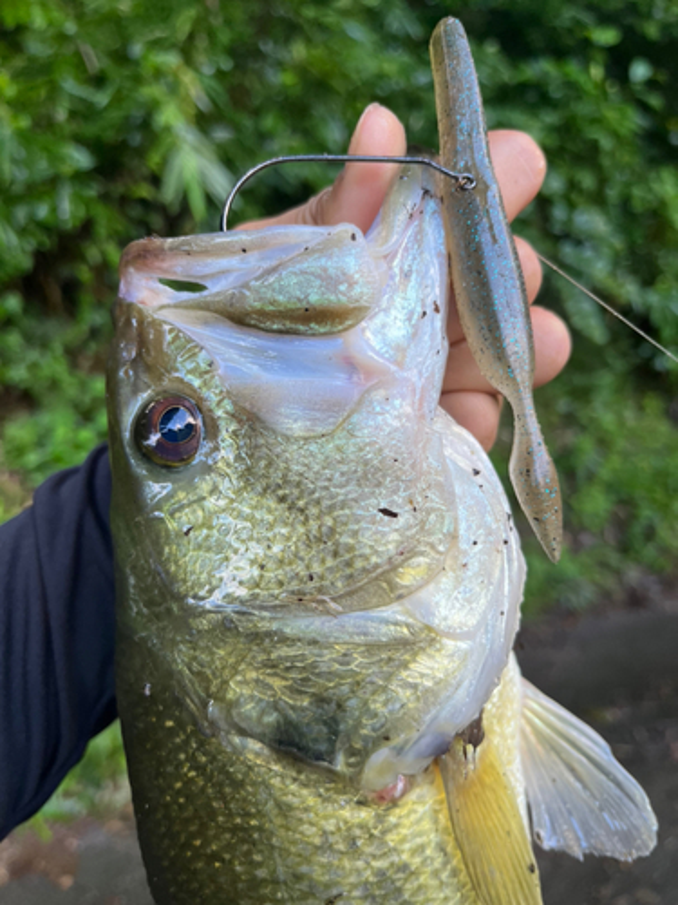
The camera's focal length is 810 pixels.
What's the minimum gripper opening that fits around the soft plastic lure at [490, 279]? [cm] 1.4cm
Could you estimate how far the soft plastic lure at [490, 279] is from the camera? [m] 0.172m
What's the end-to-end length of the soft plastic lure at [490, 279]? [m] 0.116m
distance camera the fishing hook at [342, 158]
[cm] 17.7cm
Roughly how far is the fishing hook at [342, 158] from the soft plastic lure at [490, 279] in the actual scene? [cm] 4.2cm
